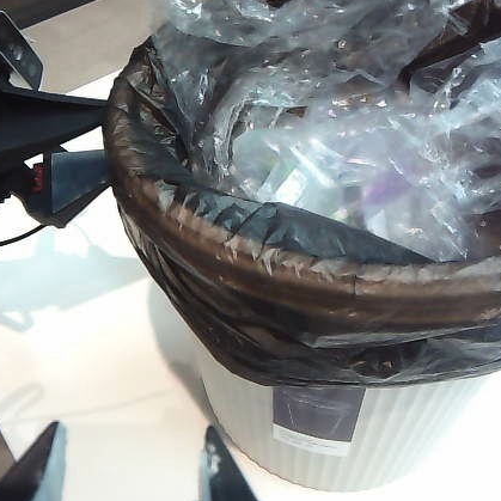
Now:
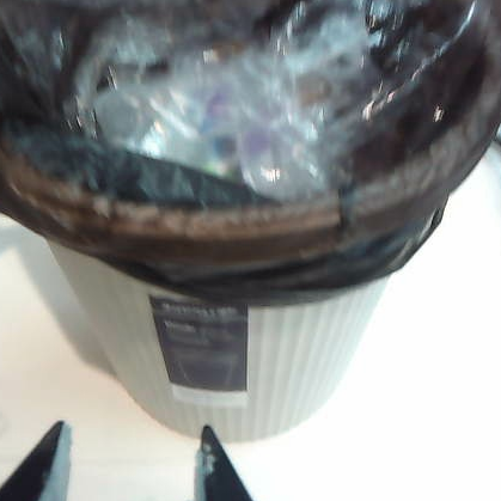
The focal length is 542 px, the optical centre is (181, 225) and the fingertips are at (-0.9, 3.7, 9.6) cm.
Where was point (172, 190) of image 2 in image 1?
[323, 243]
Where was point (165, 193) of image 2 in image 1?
[316, 245]
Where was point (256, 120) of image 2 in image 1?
[399, 175]
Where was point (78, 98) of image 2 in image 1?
[215, 136]
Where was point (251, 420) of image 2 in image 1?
[348, 470]
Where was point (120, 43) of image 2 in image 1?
[260, 85]
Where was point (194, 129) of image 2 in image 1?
[330, 177]
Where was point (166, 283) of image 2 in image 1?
[300, 331]
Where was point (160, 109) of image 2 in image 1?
[298, 154]
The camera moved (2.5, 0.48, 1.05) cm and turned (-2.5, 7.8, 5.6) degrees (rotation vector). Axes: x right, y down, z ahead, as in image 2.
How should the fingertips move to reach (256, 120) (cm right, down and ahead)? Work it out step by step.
Same point in image 1: (399, 175)
Lens distortion: small
With the camera's turn undone = (399, 175) rotated by (2.5, -7.8, -5.6) degrees = (312, 137)
Shift in x = 312 − 256 = 56 px
Pixels from centre = 312 − 181 = 131 px
Depth = (focal length × move right − pixels from centre × move ahead) / shift = (542 × 2.5 − 131 × 1.05) / 56 = (1355 − 137.55) / 56 = 1217.45 / 56 = 21.7 cm
Right of the camera = (x − centre x) × depth / focal length = (256 − 181) × 21.7 / 542 = 3.0 cm
Down from the camera = (y − centre y) × depth / focal length = (120 − 225) × 21.7 / 542 = -4.2 cm
From the fingertips = (right, down, depth) − fingertips = (3.0, -4.2, 21.7) − (-0.9, 3.7, 9.6) = (3.9, -7.9, 12.1) cm
Between the fingers? no
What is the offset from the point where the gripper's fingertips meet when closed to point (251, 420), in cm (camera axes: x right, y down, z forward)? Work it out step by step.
Same point in image 1: (348, 470)
Lens distortion: small
With the camera's turn undone = (348, 470) rotated by (2.5, -7.8, -5.6) degrees = (288, 421)
Shift in x = 288 − 251 = 37 px
Pixels from centre = 288 − 181 = 107 px
Depth = (focal length × move right − pixels from centre × move ahead) / shift = (542 × 2.5 − 107 × 1.05) / 37 = (1355 − 112.35) / 37 = 1242.65 / 37 = 33.6 cm
Right of the camera = (x − centre x) × depth / focal length = (251 − 181) × 33.6 / 542 = 4.3 cm
Down from the camera = (y − centre y) × depth / focal length = (420 − 225) × 33.6 / 542 = 12.1 cm
From the fingertips = (right, down, depth) − fingertips = (4.3, 12.1, 33.6) − (-0.9, 3.7, 9.6) = (5.2, 8.4, 24.0) cm
Between the fingers? no
